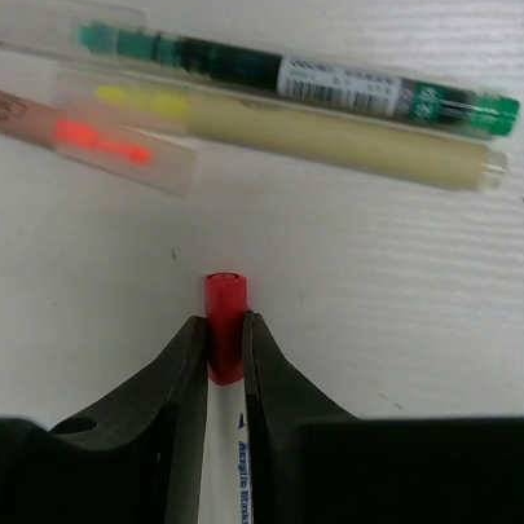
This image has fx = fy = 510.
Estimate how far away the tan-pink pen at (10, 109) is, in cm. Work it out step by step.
Real size ≈ 1.2 cm
Edges: (2, 134), (16, 94)
Apparent size = √((16 − 2)² + (134 − 94)²) = 42 px
Depth = focal length × real size ÷ apparent size = 510 × 1.2 ÷ 42 = 14.6 cm
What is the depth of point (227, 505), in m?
0.168
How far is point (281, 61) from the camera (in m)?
0.127
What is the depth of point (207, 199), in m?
0.146
